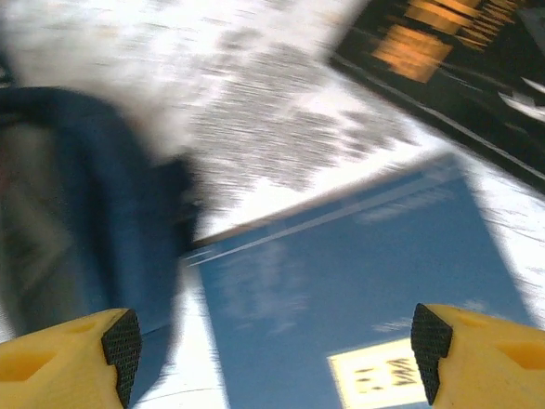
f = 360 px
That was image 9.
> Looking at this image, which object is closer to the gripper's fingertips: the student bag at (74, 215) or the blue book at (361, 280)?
The blue book.
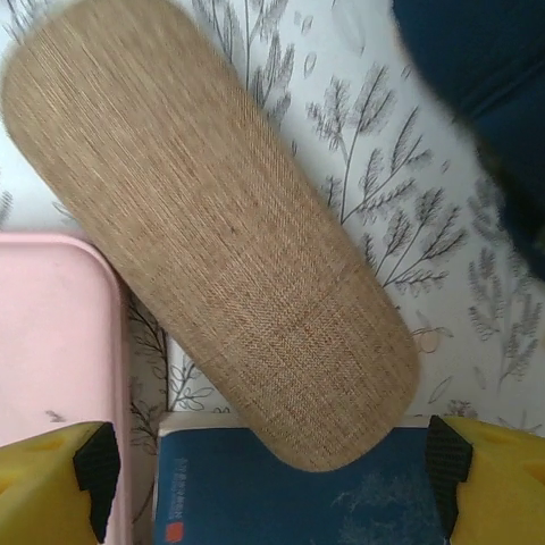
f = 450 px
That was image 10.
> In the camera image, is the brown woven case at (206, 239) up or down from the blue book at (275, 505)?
Up.
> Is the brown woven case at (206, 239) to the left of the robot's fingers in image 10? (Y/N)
Y.
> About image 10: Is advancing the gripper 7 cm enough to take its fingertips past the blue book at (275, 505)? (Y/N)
Y.
